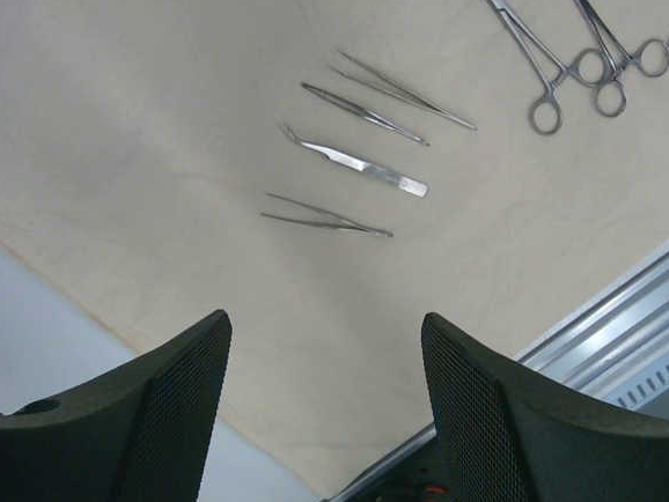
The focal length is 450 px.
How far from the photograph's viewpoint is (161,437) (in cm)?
8.7

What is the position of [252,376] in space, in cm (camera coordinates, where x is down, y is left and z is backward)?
(10.7, 6.9, -38.0)

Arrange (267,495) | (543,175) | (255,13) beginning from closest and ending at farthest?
1. (255,13)
2. (543,175)
3. (267,495)

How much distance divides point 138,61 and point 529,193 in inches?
11.90

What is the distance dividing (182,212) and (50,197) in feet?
0.297

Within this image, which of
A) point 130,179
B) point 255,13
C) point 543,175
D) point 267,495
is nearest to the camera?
point 255,13

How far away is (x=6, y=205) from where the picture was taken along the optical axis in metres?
0.310

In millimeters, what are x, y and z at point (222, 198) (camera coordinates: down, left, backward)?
(-38, 82, -329)

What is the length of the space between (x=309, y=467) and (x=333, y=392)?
8.6 cm

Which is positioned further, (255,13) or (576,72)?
(576,72)

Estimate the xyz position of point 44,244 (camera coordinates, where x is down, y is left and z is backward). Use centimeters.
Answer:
(-0.5, 21.0, -32.2)

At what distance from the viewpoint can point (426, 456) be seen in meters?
0.434

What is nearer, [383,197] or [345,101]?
[345,101]

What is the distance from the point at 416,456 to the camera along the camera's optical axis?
0.434 meters

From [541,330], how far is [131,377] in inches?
15.42

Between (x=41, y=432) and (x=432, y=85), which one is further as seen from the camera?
(x=432, y=85)

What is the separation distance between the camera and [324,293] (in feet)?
1.197

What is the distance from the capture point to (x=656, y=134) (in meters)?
0.360

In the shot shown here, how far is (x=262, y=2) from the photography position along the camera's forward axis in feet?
0.961

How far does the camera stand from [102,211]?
320 millimetres

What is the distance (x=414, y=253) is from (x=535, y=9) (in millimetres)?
193

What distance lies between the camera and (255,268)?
350mm

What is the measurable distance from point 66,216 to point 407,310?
271 millimetres
